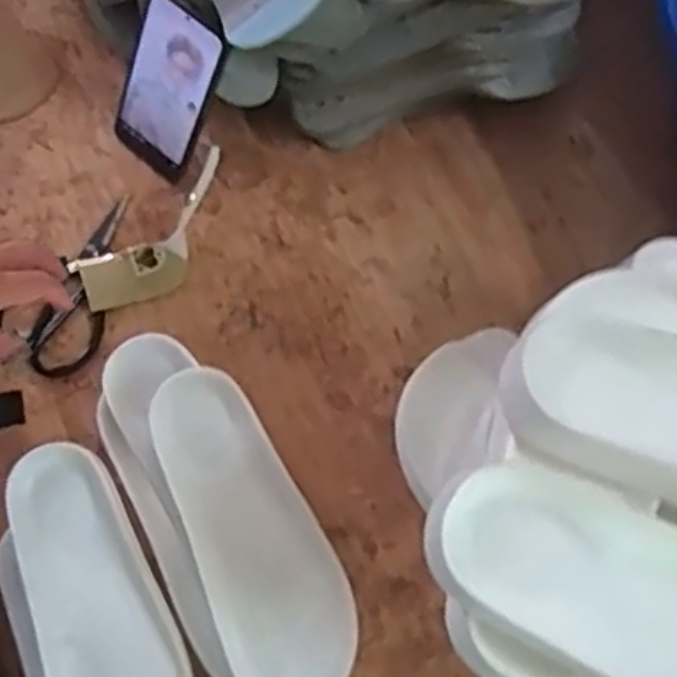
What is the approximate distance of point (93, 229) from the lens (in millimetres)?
748

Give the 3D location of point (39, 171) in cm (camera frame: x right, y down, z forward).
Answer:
(-26.3, -14.6, 75.3)

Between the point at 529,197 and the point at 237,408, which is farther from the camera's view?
the point at 529,197

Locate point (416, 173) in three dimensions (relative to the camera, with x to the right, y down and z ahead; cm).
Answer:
(6.8, -14.8, 80.6)

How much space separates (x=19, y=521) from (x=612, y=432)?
0.393 m

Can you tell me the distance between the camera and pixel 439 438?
0.638 meters

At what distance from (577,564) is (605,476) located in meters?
0.062

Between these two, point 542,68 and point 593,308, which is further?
point 542,68

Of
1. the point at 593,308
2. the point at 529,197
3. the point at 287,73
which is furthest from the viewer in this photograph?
the point at 529,197

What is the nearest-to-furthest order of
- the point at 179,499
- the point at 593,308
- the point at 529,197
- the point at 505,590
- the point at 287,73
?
the point at 505,590
the point at 593,308
the point at 179,499
the point at 287,73
the point at 529,197

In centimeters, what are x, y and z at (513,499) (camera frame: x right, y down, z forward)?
(8.5, 7.9, 46.8)

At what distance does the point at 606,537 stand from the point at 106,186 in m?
0.498

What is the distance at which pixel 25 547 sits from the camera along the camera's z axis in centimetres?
61.6

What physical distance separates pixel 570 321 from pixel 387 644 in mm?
315

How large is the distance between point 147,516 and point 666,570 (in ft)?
1.164

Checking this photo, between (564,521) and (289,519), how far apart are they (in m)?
0.213

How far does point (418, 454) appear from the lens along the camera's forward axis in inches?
25.21

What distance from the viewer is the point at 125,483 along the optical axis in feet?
2.185

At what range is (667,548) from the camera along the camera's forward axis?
1.564 feet

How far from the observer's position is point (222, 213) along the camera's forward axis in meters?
0.767

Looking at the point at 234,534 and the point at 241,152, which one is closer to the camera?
the point at 234,534

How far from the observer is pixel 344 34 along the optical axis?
661 millimetres

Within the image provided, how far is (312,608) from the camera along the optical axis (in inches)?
24.37
